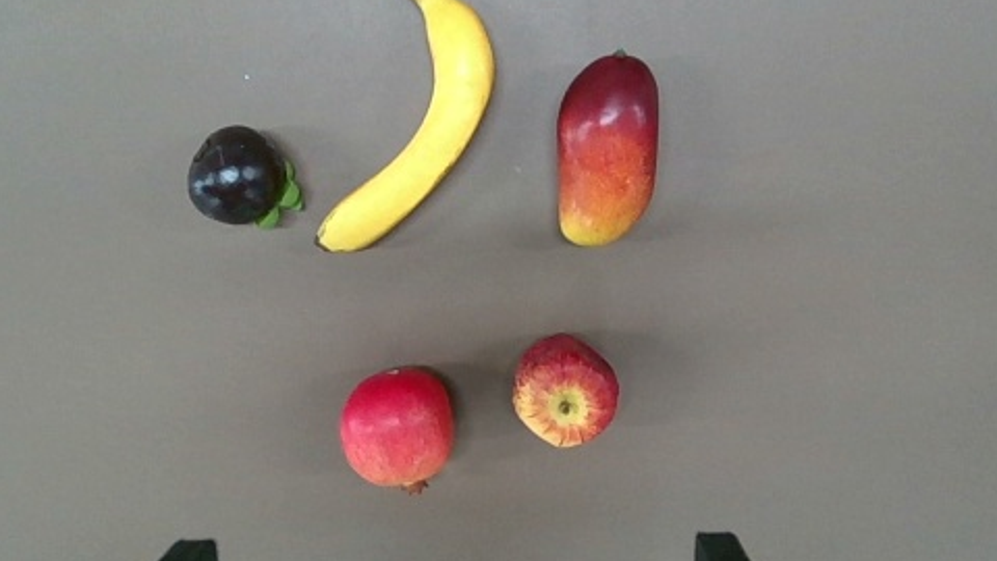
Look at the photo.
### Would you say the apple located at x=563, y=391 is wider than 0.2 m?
Nope.

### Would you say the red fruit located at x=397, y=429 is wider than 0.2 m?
Nope.

